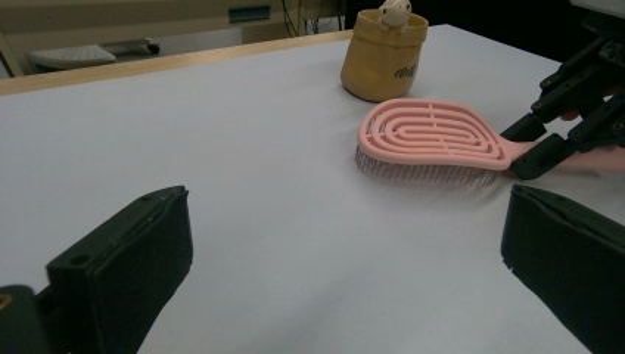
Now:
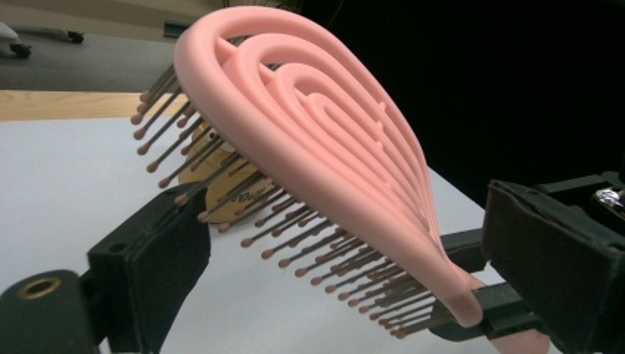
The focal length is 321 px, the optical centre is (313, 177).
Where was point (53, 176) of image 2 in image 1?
[254, 88]
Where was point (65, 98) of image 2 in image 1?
[219, 52]
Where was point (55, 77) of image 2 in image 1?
hidden
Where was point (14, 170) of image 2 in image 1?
[229, 88]
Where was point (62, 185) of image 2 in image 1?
[263, 92]
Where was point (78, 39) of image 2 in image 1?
[156, 49]
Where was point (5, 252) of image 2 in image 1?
[259, 126]
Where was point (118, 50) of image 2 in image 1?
[188, 51]
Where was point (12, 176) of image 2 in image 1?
[231, 90]
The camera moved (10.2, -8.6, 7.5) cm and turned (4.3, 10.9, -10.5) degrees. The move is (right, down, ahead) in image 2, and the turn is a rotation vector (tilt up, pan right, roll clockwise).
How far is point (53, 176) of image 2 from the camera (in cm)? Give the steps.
In image 1: (254, 88)
Lens distortion: small
Without the rotation = (254, 88) rotated by (-4.3, -10.9, 10.5) degrees = (206, 94)
Disparity in x = 206 - 53 = 153 px
Pixels from centre = 206 - 313 = -107 px
Depth = (focal length · move right - pixels from centre · move ahead) / disparity = (321 · 10.2 - (-107) · 7.5) / 153 = (3274.2 - (-802.5)) / 153 = 4076.7 / 153 = 26.6 cm
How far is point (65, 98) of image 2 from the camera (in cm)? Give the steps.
In image 1: (219, 52)
Lens distortion: small
Without the rotation = (219, 52) rotated by (-4.3, -10.9, 10.5) degrees = (176, 50)
Disparity in x = 176 - 65 = 111 px
Pixels from centre = 176 - 313 = -137 px
Depth = (focal length · move right - pixels from centre · move ahead) / disparity = (321 · 10.2 - (-137) · 7.5) / 111 = (3274.2 - (-1027.5)) / 111 = 4301.7 / 111 = 38.8 cm
